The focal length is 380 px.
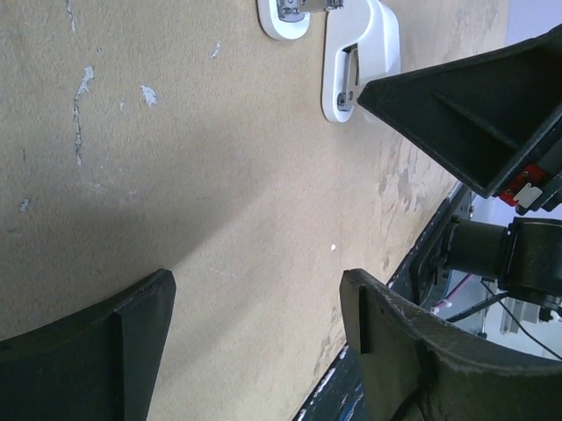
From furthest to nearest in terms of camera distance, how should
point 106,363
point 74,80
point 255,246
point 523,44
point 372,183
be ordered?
1. point 372,183
2. point 255,246
3. point 523,44
4. point 74,80
5. point 106,363

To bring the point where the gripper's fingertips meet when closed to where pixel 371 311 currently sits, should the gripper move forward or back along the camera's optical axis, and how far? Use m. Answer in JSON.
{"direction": "back", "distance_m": 0.034}

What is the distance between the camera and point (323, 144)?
22.6 centimetres

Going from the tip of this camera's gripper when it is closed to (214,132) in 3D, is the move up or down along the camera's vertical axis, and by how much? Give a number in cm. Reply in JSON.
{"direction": "up", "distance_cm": 5.9}

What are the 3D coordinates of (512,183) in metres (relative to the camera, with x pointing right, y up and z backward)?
(0.099, 0.011, -0.161)

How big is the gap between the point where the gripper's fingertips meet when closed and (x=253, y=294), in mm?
54

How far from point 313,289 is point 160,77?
0.537ft

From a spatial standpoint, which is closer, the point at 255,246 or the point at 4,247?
the point at 4,247

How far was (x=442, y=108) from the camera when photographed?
175 mm

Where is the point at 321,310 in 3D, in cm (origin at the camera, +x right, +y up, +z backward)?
(2.8, -7.0, -26.3)

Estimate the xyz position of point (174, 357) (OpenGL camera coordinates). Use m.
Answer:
(-0.046, -0.064, -0.163)

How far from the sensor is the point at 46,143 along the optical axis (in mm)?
109

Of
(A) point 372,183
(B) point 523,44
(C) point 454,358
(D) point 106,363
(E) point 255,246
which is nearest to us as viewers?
(C) point 454,358

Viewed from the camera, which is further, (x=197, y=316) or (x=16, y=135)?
(x=197, y=316)

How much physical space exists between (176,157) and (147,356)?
0.237 ft

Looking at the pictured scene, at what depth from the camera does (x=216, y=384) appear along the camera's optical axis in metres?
0.188

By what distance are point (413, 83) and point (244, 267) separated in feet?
0.396

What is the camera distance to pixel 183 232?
155mm

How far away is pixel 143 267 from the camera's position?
0.143 m

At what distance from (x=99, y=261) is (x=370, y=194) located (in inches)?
8.28

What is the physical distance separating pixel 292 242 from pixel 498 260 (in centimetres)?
29.7

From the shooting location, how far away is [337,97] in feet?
0.710

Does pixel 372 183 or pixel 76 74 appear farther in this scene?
pixel 372 183

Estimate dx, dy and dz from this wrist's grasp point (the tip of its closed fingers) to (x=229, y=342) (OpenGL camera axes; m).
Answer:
(-0.019, -0.041, -0.042)

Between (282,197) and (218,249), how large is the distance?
5.0 centimetres

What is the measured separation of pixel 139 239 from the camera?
0.456ft

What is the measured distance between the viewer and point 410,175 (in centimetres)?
35.4
